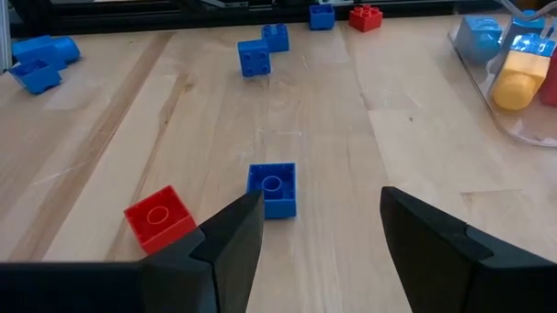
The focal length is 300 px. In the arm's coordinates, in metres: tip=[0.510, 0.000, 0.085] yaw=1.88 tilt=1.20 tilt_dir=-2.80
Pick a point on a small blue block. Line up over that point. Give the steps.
Small blue block: pixel (274, 32)
Where the gripper would land: (325, 294)
Error right in the image ≈ -0.041 m
Error up in the image ≈ 0.302 m
Image right, in the arm's axes = (cos(yaw), sin(yaw)) = (cos(1.88), sin(1.88)) = (-0.304, 0.953)
Image up, in the arm's axes = (-sin(yaw), cos(yaw)) = (-0.953, -0.304)
Move = error right × image right + error up × image up = -0.041 × (-0.304, 0.953) + 0.302 × (-0.953, -0.304) = (-0.275, -0.131) m
Target = tip + move = (0.510, 0.000) + (-0.275, -0.131) = (0.235, -0.131) m
Length of the move = √((-0.275)² + (-0.131)²) = 0.305 m
Lined up before moving (within 0.02 m)? 0.305 ≥ 0.02, so no
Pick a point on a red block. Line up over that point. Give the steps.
Red block: pixel (160, 219)
Where the gripper would land: (325, 294)
Error right in the image ≈ -0.100 m
Error up in the image ≈ 0.038 m
Image right, in the arm's axes = (cos(yaw), sin(yaw)) = (cos(1.88), sin(1.88)) = (-0.304, 0.953)
Image up, in the arm's axes = (-sin(yaw), cos(yaw)) = (-0.953, -0.304)
Move = error right × image right + error up × image up = -0.100 × (-0.304, 0.953) + 0.038 × (-0.953, -0.304) = (-0.006, -0.107) m
Target = tip + move = (0.510, 0.000) + (-0.006, -0.107) = (0.504, -0.107) m
Length of the move = √((-0.006)² + (-0.107)²) = 0.107 m
Lined up before moving (within 0.02 m)? 0.107 ≥ 0.02, so no
